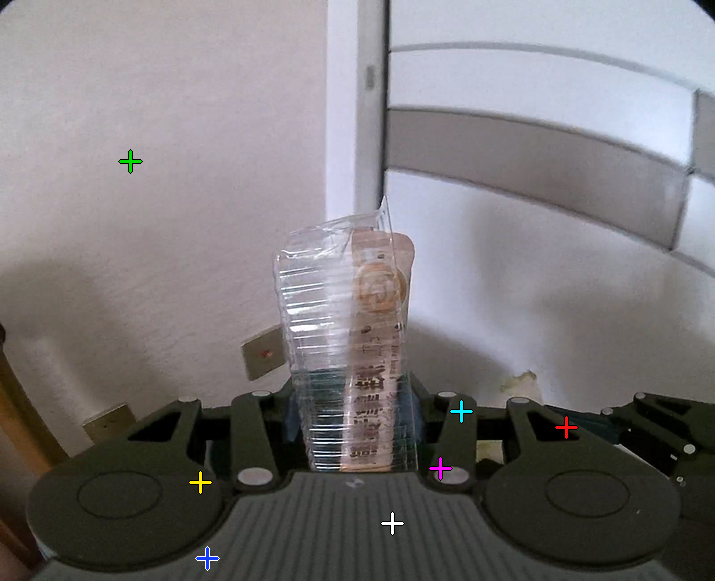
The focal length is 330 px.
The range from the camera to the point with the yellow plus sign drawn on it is 5.7 cm.
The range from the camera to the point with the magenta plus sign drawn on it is 6.5 cm.
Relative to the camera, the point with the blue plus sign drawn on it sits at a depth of 3.8 cm.
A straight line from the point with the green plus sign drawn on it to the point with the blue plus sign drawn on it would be 45.5 cm long.
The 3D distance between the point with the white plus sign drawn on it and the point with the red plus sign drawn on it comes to 5.8 cm.
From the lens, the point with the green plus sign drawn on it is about 32.8 cm away.
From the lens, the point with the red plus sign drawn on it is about 7.6 cm away.
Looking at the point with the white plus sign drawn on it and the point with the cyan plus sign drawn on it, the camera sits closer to the point with the white plus sign drawn on it.
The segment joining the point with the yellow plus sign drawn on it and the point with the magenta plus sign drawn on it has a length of 5.2 cm.
